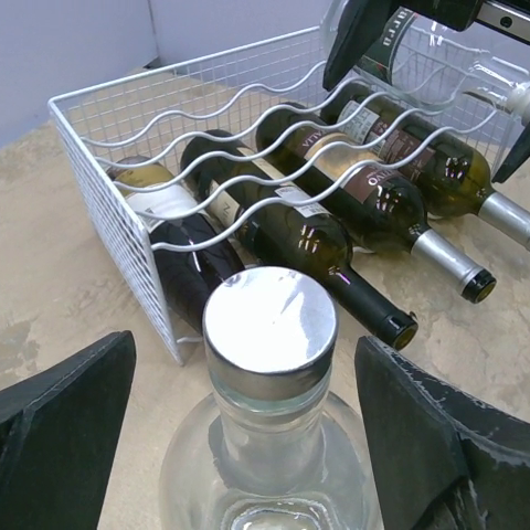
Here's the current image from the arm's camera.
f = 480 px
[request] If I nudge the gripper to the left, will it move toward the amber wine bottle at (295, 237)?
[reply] no
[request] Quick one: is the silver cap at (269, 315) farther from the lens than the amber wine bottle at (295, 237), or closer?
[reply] closer
